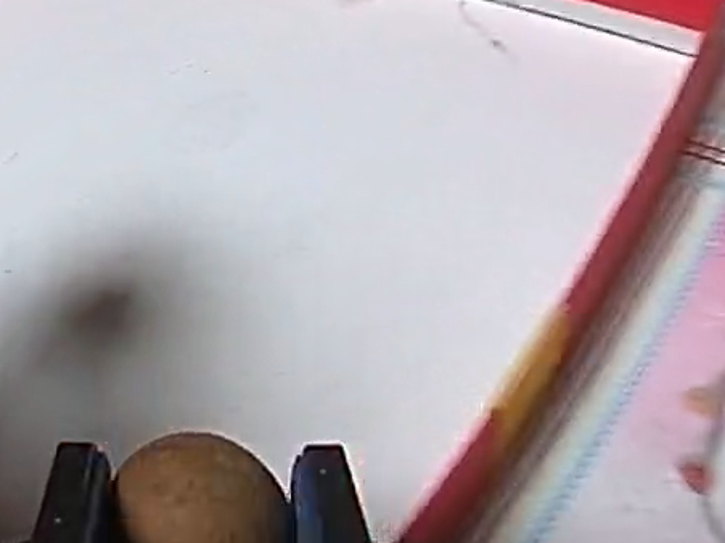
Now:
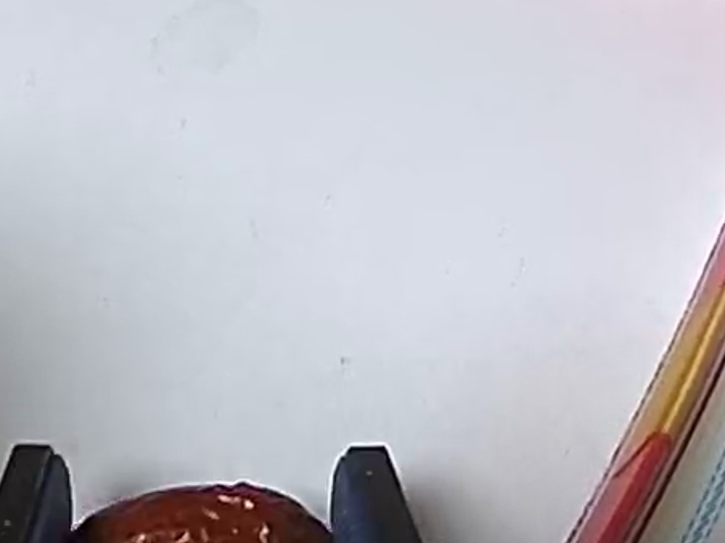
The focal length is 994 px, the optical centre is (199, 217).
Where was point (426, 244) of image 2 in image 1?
[369, 283]
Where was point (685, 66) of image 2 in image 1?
[594, 134]
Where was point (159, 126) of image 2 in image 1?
[178, 197]
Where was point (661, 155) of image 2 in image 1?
[563, 208]
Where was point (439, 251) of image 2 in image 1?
[378, 288]
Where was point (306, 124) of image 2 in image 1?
[288, 193]
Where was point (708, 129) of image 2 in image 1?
[605, 185]
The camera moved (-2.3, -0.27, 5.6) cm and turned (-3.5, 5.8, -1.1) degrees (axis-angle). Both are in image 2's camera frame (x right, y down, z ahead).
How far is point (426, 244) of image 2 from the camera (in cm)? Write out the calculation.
Match in image 1: (369, 283)
Lens distortion: small
With the camera's turn undone = (369, 283) rotated by (3.5, -5.8, 1.1) degrees = (266, 224)
Shift in x = 266 - 426 = -160 px
Pixels from centre = 266 - 199 = 67 px
Depth = (focal length * move right - pixels from centre * move ahead) / shift = (994 * (-2.3) - 67 * 5.6) / (-160) = (-2286.2 - 375.2) / (-160) = -2661.4 / (-160) = 16.6 cm
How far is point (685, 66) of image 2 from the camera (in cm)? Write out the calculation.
Match in image 1: (594, 134)
Lens distortion: too large to triangulate
Depth ≈ 17.7 cm
